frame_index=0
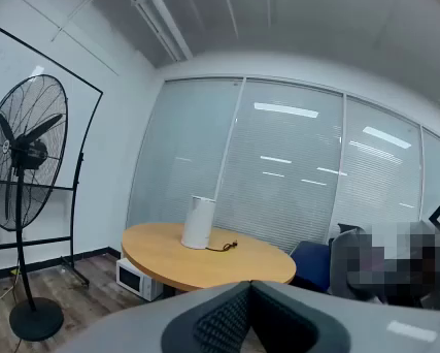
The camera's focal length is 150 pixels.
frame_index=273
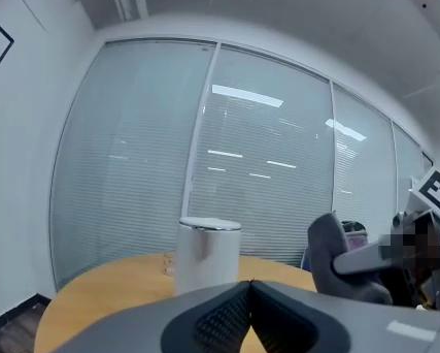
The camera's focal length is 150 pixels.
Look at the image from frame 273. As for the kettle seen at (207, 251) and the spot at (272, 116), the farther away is the spot at (272, 116).
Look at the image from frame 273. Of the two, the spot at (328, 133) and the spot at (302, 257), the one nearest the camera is the spot at (302, 257).
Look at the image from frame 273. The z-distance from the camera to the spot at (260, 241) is 0.95 meters.
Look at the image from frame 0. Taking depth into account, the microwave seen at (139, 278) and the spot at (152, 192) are 0.91 meters apart.
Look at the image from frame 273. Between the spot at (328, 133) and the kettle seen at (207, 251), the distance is 1.36 meters.
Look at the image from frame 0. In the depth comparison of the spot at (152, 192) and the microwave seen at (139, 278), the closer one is the microwave seen at (139, 278).
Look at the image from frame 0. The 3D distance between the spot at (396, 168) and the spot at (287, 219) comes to 1.27 meters.
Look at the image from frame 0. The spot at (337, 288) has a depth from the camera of 0.14 meters.
